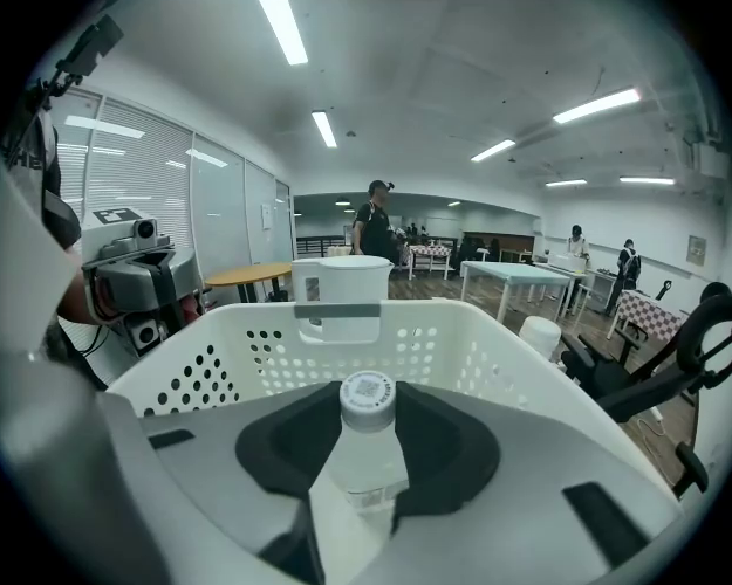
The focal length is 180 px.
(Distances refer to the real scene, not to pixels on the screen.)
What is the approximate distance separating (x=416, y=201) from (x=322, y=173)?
106.73 inches

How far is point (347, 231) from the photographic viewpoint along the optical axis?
13.108 ft

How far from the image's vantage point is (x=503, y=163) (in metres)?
3.55

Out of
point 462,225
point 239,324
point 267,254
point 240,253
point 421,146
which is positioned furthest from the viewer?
point 462,225

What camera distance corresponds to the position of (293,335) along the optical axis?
167mm

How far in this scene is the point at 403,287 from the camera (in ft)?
11.62

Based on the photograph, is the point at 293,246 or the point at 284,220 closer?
the point at 284,220

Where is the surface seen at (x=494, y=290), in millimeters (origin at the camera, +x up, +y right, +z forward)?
(52, 2860, 3427)

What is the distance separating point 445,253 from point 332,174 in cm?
351.4

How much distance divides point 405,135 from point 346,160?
160.9 centimetres

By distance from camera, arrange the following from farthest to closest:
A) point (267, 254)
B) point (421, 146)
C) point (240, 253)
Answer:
point (421, 146)
point (267, 254)
point (240, 253)

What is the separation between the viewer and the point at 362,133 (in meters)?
3.33

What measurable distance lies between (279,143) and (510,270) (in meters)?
5.15

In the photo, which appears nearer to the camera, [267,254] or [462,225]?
[267,254]

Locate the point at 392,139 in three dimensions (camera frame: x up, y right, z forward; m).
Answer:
(3.685, 0.632, 3.493)

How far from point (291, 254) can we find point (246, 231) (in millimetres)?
2005

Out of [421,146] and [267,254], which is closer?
[267,254]

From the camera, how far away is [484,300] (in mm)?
2939

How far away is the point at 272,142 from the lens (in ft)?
9.49

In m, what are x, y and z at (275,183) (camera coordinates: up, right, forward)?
(2.377, -1.952, 3.275)

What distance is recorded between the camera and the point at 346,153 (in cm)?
389.1

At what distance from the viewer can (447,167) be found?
3.90 metres

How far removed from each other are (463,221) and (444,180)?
1.47 m
